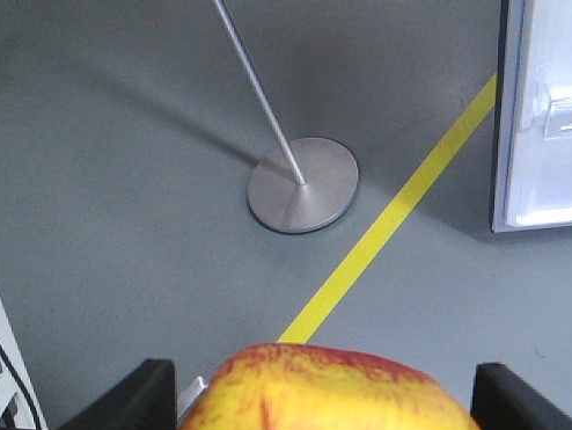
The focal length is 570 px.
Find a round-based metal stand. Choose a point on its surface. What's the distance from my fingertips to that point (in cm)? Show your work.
Where the fingertips would meet: pixel (328, 402), depth ≈ 12.0 cm
Round-based metal stand: pixel (288, 208), depth ≈ 144.3 cm
Ahead = object depth - fingertip depth = 144.3 - 12.0 = 132.3 cm
Right of the fingertips ≈ -9.8 cm
Down from the fingertips ≈ -16.0 cm
Total distance = √(ahead² + right² + down²) = √(132.3² + (-9.8)² + (-16.0)²) = 133.6 cm
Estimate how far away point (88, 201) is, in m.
1.625
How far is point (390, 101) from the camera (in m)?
1.554
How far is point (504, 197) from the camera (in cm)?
112.3
